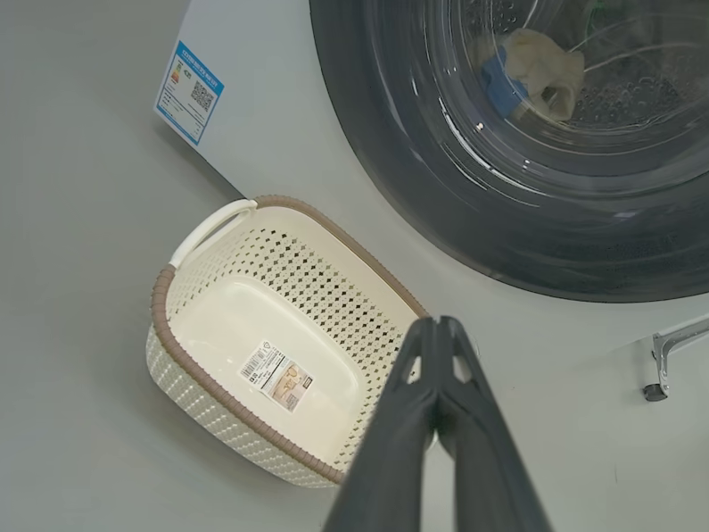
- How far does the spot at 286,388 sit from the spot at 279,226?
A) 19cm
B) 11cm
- A
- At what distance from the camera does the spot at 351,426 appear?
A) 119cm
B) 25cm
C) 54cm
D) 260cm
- C
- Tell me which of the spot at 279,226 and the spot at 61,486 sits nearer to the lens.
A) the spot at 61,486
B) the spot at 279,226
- A
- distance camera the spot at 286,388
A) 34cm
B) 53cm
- B
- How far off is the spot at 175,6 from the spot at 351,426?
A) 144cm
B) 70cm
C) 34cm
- B
